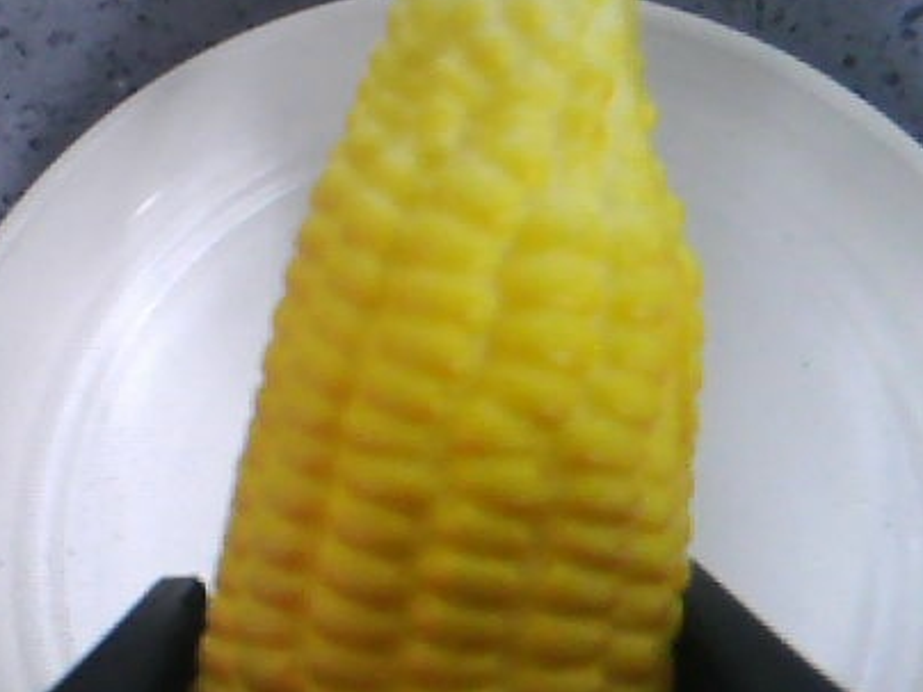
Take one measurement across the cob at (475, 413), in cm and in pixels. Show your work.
Actual size: about 3.8 cm
Edges: (258, 396), (693, 430)
Size in pixels = sqrt((693 - 258)^2 + (430 - 396)^2) = 436 px
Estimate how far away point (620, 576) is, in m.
0.099
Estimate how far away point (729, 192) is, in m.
0.181
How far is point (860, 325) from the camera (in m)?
0.182
